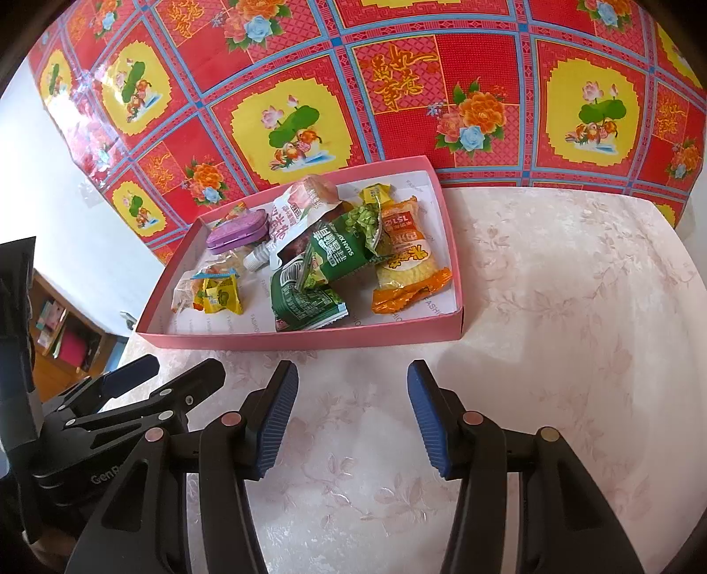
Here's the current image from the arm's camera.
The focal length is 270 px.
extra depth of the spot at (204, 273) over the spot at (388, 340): 7.0 cm.
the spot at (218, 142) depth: 22.4 cm.
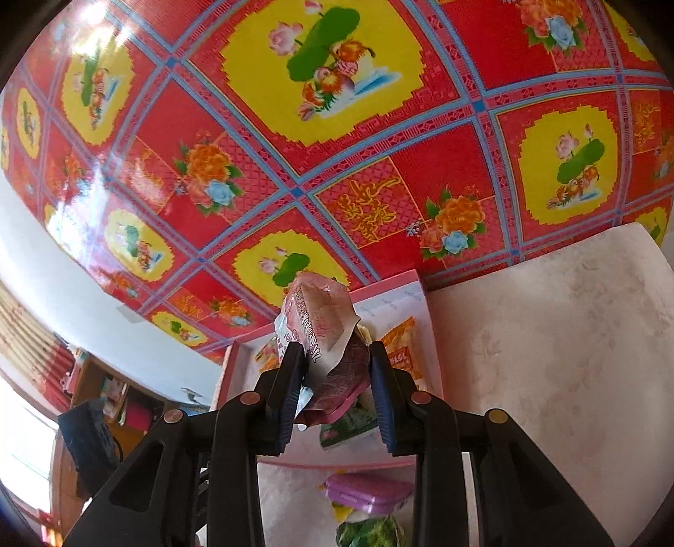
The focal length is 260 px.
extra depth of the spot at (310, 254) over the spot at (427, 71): 13.2 cm.
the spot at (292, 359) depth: 10.0 cm.
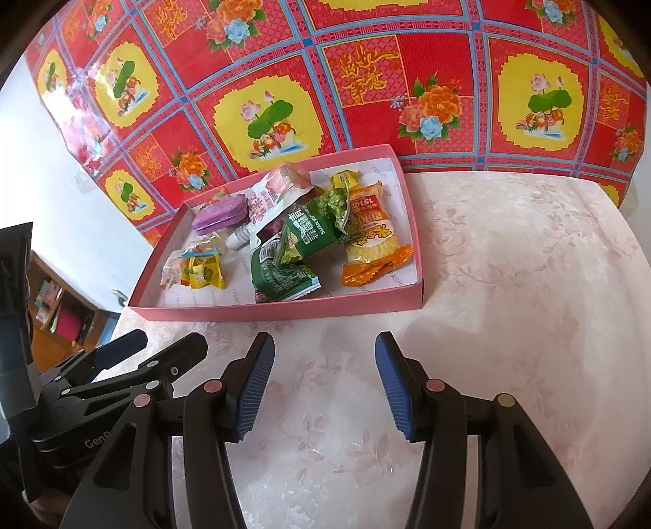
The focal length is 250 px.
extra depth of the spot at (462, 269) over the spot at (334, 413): 3.0 cm.
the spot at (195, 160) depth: 26.1 cm.
